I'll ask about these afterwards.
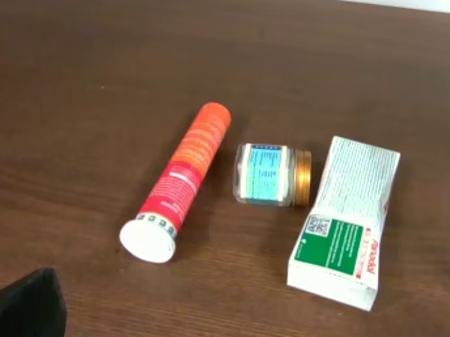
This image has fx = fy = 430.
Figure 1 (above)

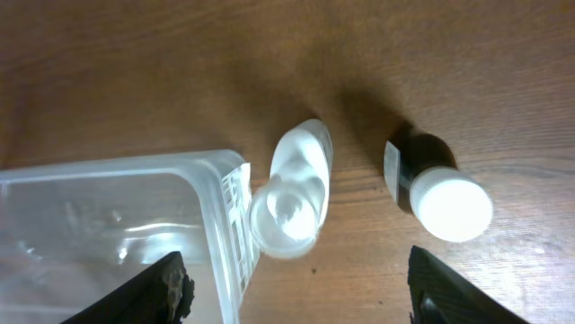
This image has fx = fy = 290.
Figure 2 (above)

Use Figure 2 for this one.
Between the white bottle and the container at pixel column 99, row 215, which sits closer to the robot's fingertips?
The white bottle
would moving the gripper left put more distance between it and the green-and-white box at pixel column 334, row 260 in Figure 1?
Yep
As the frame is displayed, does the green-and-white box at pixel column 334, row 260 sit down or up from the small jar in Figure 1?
Down
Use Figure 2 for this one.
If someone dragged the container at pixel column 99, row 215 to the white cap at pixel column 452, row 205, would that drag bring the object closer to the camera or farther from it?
Closer
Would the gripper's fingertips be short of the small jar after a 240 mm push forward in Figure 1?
Nope
